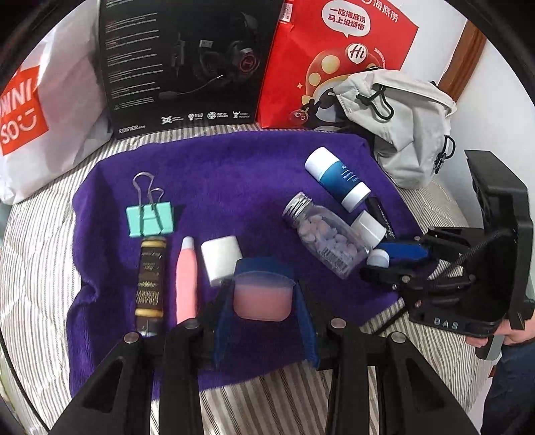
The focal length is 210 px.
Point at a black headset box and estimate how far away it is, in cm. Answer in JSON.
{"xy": [187, 63], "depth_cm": 16.7}
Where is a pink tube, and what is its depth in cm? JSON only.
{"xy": [186, 277], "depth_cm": 14.1}
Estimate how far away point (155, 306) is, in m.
0.13
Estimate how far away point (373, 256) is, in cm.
17.5
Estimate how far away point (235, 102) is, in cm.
24.0
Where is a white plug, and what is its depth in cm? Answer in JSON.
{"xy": [221, 259], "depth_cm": 13.9}
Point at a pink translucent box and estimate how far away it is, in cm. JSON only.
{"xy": [261, 297], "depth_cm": 10.9}
